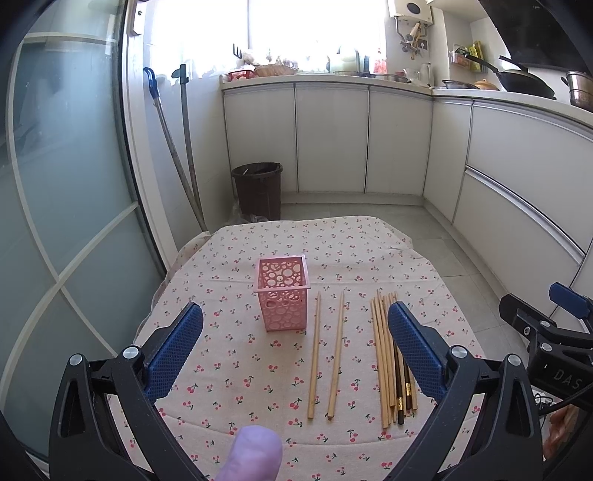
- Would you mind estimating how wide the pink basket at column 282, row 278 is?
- about 6.8 cm
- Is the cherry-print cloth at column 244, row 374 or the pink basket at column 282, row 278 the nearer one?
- the cherry-print cloth
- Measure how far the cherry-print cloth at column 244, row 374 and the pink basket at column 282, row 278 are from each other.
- about 16.8 cm
